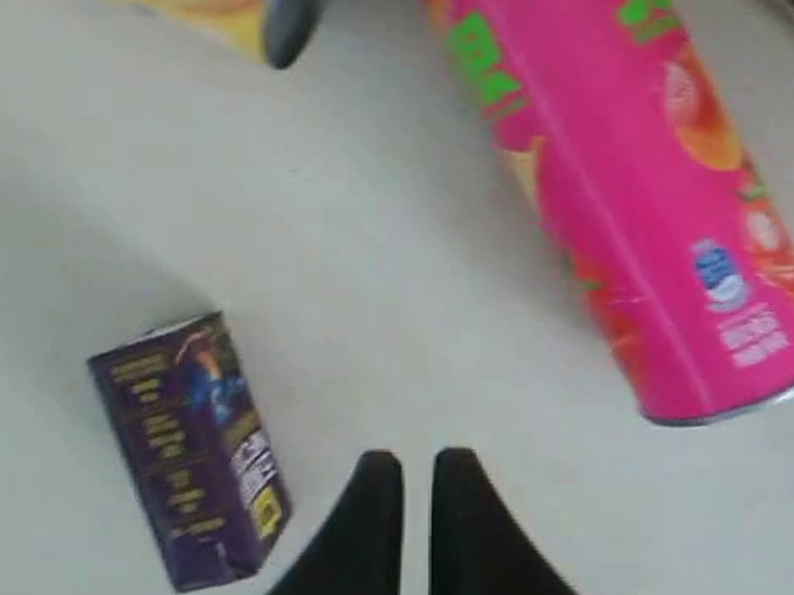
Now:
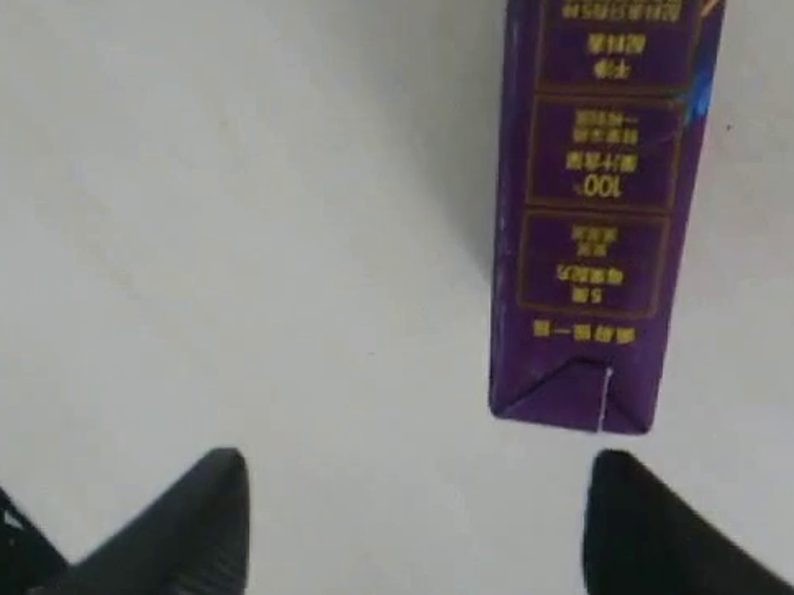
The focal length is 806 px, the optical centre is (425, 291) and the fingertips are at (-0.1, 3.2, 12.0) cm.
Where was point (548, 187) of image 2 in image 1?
[147, 460]
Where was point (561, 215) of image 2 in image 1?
[158, 471]
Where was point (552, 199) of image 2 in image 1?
[151, 465]
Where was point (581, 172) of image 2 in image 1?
[159, 447]
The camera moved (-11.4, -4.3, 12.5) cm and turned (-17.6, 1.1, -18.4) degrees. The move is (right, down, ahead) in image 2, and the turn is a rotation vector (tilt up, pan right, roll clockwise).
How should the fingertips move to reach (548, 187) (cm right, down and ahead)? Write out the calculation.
Same point in image 1: (147, 460)
Lens distortion: small
Corrected for the turn = (147, 460) rotated by (17.6, -1.1, 18.4) degrees = (130, 115)
Parallax in x = 130 - 548 = -418 px
Pixels from centre = 130 - 425 = -295 px
Depth = (focal length * move right - pixels from centre * move ahead) / parallax = (806 * (-11.4) - (-295) * 12.5) / (-418) = (-9188.4 - (-3687.5)) / (-418) = -5500.9 / (-418) = 13.2 cm
Right of the camera = (x - centre x) * depth / focal length = (548 - 425) * 13.2 / 806 = 2.0 cm
Down from the camera = (y - centre y) * depth / focal length = (187 - 291) * 13.2 / 806 = -1.7 cm
From the fingertips = (right, down, depth) - fingertips = (2.0, -1.7, 13.2) - (-0.1, 3.2, 12.0) = (2.1, -4.9, 1.2) cm
Between the fingers? no
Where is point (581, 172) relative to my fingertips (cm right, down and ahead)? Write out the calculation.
Same point in image 1: (159, 447)
Lens distortion: small
Corrected for the turn = (159, 447) rotated by (17.6, -1.1, 18.4) degrees = (144, 106)
Parallax in x = 144 - 581 = -437 px
Pixels from centre = 144 - 425 = -281 px
Depth = (focal length * move right - pixels from centre * move ahead) / parallax = (806 * (-11.4) - (-281) * 12.5) / (-437) = (-9188.4 - (-3512.5)) / (-437) = -5675.9 / (-437) = 13.0 cm
Right of the camera = (x - centre x) * depth / focal length = (581 - 425) * 13.0 / 806 = 2.5 cm
Down from the camera = (y - centre y) * depth / focal length = (172 - 291) * 13.0 / 806 = -1.9 cm
From the fingertips = (right, down, depth) - fingertips = (2.5, -1.9, 13.0) - (-0.1, 3.2, 12.0) = (2.6, -5.1, 1.0) cm
Between the fingers? no
